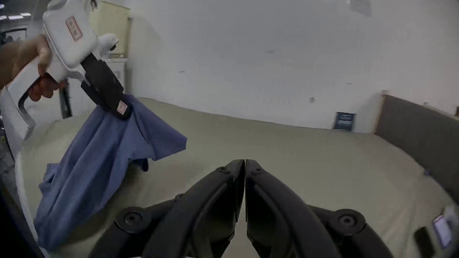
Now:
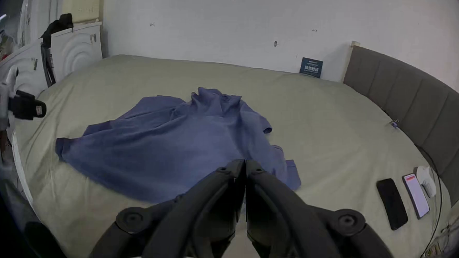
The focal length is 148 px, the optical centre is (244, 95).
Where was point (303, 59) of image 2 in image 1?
[337, 114]
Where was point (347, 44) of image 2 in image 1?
[378, 93]
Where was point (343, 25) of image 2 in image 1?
[373, 75]
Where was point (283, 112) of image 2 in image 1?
[336, 184]
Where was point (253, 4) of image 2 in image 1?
[289, 59]
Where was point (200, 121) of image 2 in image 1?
hidden
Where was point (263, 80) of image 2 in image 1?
[305, 144]
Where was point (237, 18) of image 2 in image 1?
[273, 73]
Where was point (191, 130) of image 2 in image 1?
hidden
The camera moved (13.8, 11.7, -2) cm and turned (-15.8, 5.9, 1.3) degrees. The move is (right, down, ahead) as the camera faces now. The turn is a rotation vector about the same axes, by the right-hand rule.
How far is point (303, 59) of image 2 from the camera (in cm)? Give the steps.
Same point in image 1: (337, 114)
Lens distortion: too large to triangulate
Depth by eye ~ 102.1 cm
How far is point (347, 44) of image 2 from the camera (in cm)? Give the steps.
Same point in image 1: (378, 93)
Lens distortion: too large to triangulate
Depth by eye ~ 93.5 cm
